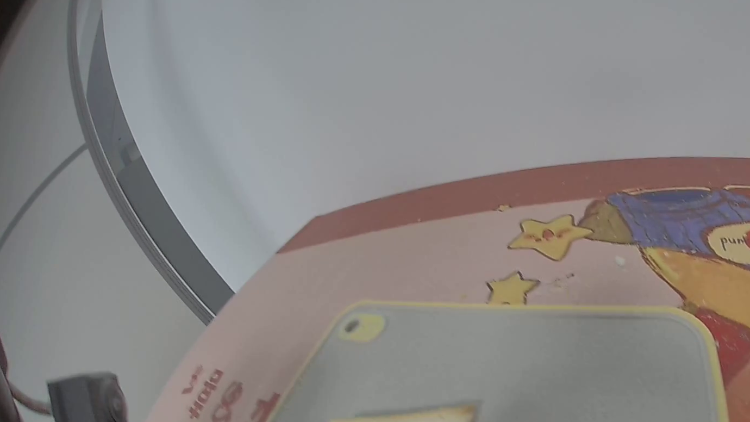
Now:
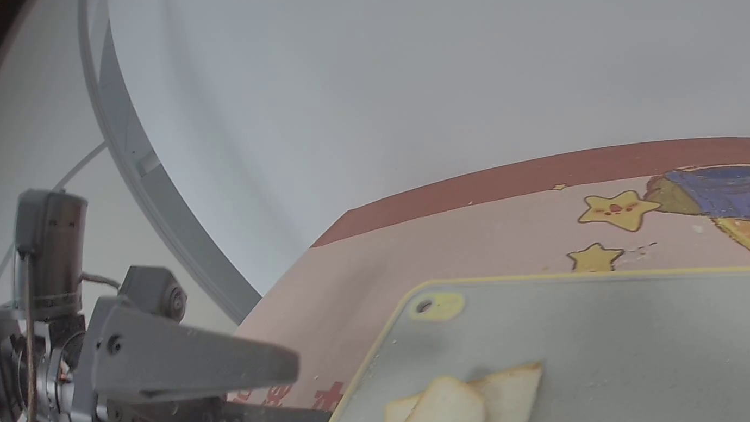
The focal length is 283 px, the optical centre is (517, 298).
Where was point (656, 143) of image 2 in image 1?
[610, 161]
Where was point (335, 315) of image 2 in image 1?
[283, 327]
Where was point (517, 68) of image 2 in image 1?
[473, 83]
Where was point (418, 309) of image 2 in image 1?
[346, 328]
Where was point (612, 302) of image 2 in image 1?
[512, 338]
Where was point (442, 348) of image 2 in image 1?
[359, 371]
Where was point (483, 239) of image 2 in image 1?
[419, 259]
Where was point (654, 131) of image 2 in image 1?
[608, 149]
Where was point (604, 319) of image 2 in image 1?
[500, 355]
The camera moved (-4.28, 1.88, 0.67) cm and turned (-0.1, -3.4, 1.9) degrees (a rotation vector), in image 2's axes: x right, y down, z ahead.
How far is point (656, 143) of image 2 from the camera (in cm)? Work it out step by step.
Same point in image 1: (610, 161)
Lens distortion: too large to triangulate
Estimated depth ≈ 28.5 cm
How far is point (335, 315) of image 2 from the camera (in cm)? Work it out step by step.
Same point in image 1: (283, 327)
Lens distortion: too large to triangulate
Estimated depth ≈ 22.7 cm
